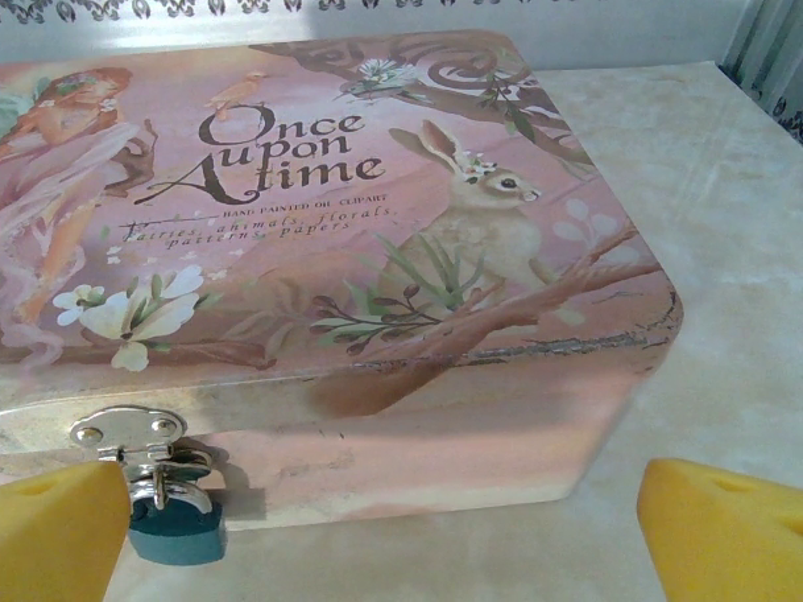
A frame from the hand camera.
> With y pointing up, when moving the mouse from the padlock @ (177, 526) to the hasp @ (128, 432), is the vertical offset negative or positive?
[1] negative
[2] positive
2
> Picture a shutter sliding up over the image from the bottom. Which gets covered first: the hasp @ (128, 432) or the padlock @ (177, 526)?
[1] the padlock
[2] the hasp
1
